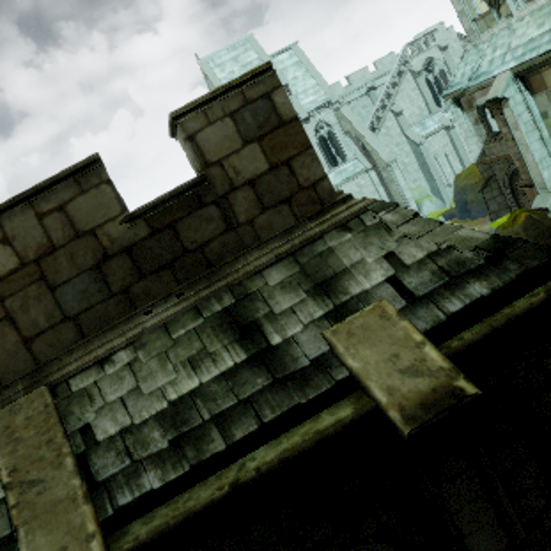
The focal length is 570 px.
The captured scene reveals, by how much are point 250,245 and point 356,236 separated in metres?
1.27

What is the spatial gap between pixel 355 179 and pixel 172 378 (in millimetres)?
46725

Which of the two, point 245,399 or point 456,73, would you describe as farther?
point 456,73

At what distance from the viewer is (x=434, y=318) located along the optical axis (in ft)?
20.6

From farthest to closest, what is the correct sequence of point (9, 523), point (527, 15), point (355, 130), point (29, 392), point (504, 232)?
point (355, 130), point (527, 15), point (504, 232), point (29, 392), point (9, 523)

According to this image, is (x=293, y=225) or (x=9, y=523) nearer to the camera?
(x=9, y=523)

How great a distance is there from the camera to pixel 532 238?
18081 mm

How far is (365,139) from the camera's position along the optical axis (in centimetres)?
4855

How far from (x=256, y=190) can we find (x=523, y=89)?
56.6 ft

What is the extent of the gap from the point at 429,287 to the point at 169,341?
2961 mm

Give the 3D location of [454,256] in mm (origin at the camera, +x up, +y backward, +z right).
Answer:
(209, -6728, 1953)

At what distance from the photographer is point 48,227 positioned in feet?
21.0

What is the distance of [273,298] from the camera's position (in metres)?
6.65

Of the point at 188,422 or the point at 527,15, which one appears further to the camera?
the point at 527,15

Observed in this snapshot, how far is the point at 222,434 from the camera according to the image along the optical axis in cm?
581

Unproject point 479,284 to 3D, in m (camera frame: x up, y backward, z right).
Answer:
(-0.10, -6.47, 2.13)

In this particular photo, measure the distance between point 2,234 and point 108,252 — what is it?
4.09ft

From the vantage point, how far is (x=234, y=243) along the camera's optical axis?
6.98m

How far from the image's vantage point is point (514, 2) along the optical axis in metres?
21.0

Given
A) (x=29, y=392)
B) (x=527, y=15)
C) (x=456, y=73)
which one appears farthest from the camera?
(x=456, y=73)

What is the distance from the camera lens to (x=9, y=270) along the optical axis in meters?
6.29

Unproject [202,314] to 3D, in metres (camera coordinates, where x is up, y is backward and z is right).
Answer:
(-0.46, -6.58, -0.88)

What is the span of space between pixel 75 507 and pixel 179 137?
4.44 m
